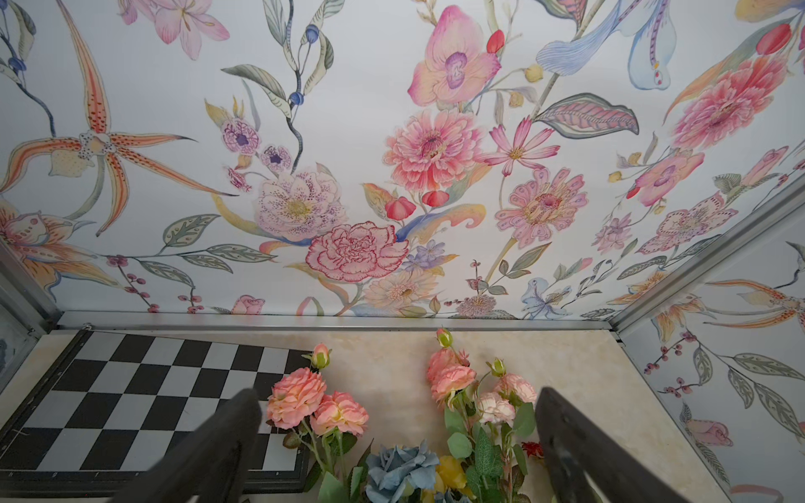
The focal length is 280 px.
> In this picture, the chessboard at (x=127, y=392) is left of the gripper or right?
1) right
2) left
2
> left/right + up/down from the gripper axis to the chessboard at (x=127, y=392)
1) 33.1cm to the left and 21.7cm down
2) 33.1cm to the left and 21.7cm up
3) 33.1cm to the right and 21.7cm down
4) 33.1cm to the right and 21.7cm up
1
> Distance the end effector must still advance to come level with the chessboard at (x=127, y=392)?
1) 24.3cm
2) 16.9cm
2
